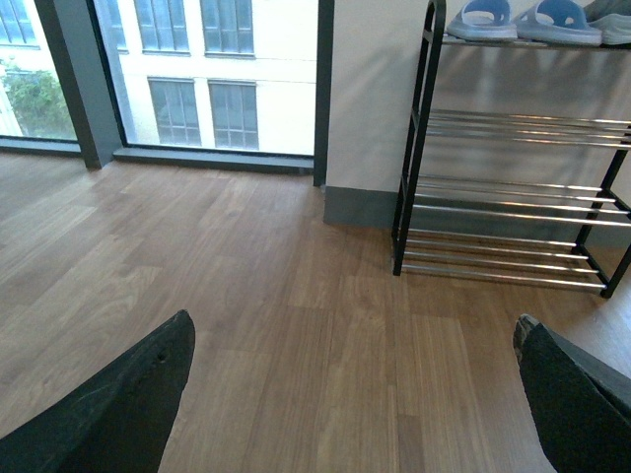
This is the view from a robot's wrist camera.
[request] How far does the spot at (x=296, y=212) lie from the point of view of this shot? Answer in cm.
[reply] 121.2 centimeters
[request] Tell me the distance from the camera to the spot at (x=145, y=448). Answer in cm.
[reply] 7.8 centimeters
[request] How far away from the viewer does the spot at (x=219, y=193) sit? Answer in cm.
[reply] 132.1 centimeters
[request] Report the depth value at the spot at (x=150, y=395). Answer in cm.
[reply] 7.7 centimeters
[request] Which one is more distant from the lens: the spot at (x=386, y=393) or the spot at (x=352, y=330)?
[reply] The spot at (x=352, y=330)
